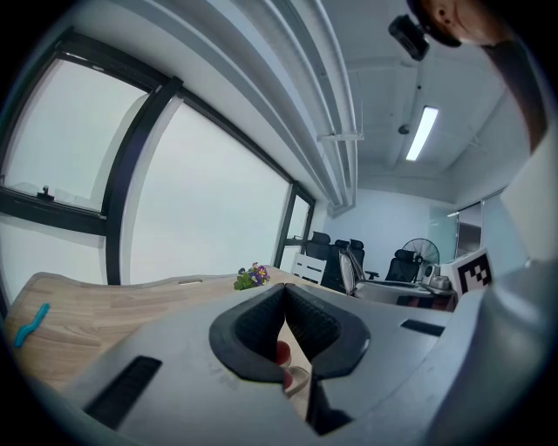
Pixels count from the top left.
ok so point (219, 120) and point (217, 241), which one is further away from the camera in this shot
Point (217, 241).
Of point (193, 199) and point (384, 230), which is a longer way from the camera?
Point (384, 230).
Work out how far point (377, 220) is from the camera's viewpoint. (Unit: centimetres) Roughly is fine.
280 cm.
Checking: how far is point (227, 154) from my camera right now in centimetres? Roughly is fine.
98 cm.
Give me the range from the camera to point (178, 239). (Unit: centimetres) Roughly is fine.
77 cm.
